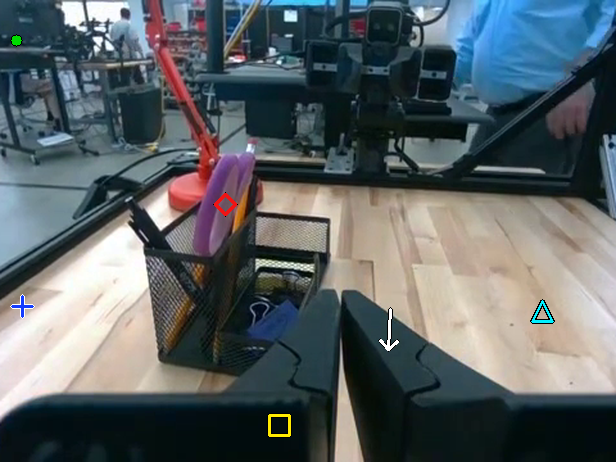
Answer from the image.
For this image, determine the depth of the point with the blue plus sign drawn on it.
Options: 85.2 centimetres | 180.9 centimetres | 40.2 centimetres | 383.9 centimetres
40.2 centimetres
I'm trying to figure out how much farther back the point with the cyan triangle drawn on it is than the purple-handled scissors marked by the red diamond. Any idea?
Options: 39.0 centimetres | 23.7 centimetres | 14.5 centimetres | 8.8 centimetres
14.5 centimetres
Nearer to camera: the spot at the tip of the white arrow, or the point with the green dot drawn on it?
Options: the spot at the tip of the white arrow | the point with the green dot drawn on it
the spot at the tip of the white arrow
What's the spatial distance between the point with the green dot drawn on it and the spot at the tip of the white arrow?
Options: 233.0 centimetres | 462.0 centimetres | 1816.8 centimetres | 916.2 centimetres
462.0 centimetres
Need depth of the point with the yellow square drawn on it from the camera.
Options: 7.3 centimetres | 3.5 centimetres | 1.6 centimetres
3.5 centimetres
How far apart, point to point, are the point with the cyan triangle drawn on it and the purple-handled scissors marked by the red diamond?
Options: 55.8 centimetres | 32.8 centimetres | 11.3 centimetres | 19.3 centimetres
32.8 centimetres
